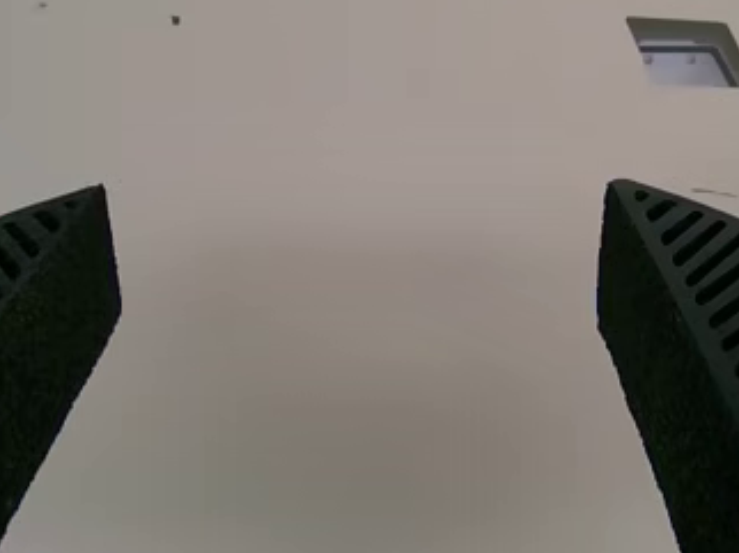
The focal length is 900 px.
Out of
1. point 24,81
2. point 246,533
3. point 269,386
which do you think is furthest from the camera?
point 24,81

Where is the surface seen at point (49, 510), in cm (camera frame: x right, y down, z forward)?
(-9.5, 6.9, 27.8)

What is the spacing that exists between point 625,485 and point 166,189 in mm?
201

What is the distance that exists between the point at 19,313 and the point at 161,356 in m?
0.204

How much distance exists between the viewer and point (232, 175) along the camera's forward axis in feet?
1.172

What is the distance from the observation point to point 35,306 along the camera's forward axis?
114mm

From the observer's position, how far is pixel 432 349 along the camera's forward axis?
329 millimetres

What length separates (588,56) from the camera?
1.426 feet

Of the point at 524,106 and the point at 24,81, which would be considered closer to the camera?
the point at 24,81

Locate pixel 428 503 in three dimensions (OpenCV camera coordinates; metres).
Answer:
(0.019, 0.073, 0.297)

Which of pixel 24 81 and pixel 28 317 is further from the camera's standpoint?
pixel 24 81

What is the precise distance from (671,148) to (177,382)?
246 mm

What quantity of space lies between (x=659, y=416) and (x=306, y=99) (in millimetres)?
299

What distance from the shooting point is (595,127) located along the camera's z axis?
16.01 inches

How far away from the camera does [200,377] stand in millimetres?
309

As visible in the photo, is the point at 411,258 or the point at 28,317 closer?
the point at 28,317

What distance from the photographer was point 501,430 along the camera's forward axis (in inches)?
12.42

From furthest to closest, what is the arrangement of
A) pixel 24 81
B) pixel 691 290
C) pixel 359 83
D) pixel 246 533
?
pixel 359 83
pixel 24 81
pixel 246 533
pixel 691 290

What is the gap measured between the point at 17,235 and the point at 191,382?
0.191 metres

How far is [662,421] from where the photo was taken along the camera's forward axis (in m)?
0.109

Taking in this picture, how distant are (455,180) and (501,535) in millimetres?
148

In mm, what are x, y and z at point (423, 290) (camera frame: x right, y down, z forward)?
(21, 5, 342)

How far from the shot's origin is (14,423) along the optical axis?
0.110 m
